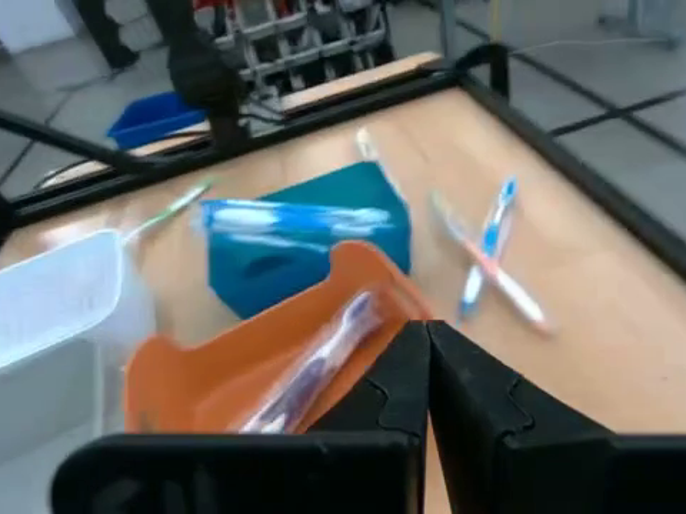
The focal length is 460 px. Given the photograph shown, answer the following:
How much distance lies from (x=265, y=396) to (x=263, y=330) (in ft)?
0.173

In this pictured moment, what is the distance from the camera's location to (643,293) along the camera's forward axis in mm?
354

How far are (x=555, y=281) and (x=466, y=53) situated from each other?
1.518 feet

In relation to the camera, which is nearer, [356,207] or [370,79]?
[356,207]

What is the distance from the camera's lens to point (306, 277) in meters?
0.448

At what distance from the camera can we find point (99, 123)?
3.478 meters

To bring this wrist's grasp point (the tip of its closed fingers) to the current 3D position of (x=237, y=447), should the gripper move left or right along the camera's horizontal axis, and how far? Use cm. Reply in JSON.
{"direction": "left", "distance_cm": 2.7}

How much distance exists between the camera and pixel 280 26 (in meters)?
2.077

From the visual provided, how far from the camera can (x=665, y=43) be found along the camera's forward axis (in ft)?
8.142

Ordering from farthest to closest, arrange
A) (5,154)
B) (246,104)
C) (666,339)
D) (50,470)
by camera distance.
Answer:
(5,154) → (246,104) → (50,470) → (666,339)

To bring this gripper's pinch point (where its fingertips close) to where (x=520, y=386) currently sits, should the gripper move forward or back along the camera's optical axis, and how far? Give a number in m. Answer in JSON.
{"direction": "back", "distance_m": 0.039}

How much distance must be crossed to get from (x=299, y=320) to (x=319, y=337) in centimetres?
2.7

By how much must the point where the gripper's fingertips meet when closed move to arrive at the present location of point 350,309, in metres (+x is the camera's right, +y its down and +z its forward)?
(-0.012, 0.023, 0.265)

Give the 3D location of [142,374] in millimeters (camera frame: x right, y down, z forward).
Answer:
(-137, 81, 327)

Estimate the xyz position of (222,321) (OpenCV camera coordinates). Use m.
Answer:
(-0.118, 0.064, 0.465)

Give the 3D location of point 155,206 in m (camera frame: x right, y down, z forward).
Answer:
(-0.266, -0.072, 0.679)

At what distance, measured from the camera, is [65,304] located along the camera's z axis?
1.662 feet

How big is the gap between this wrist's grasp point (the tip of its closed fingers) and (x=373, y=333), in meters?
0.276

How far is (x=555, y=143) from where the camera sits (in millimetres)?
515

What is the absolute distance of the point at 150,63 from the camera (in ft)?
8.479

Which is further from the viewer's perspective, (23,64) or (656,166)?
(23,64)

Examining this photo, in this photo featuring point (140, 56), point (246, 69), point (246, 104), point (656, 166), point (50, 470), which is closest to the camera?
point (50, 470)

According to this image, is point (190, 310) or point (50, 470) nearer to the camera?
point (50, 470)

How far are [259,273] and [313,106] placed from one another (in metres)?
0.402

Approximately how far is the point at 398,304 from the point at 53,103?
14.943 ft

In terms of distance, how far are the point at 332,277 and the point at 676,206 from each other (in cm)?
166.3

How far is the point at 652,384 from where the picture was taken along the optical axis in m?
0.300
